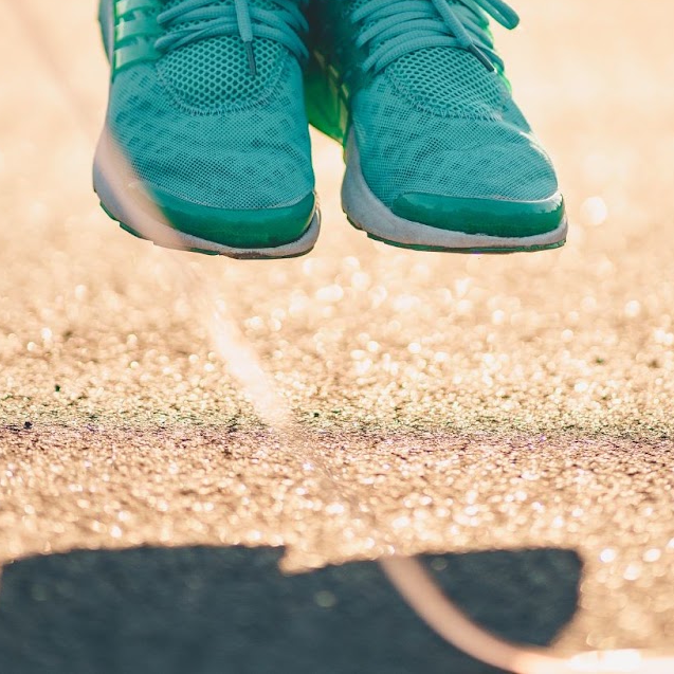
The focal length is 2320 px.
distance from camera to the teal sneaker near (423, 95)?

About 1.001 metres.

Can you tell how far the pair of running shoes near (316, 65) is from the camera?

About 1.072 metres.

